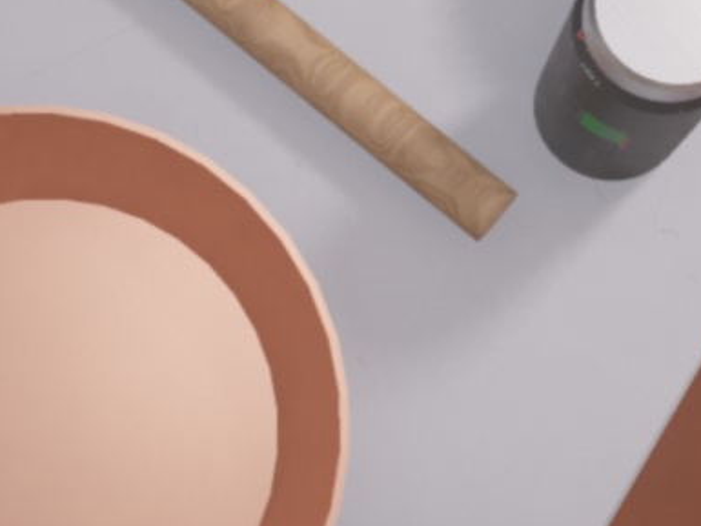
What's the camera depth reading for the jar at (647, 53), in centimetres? 48.1
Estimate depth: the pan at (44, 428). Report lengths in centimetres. 57.0
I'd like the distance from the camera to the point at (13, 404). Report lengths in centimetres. 57.1
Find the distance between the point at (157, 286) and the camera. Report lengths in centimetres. 58.1
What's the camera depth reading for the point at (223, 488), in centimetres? 56.7
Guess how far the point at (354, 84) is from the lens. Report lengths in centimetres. 57.5
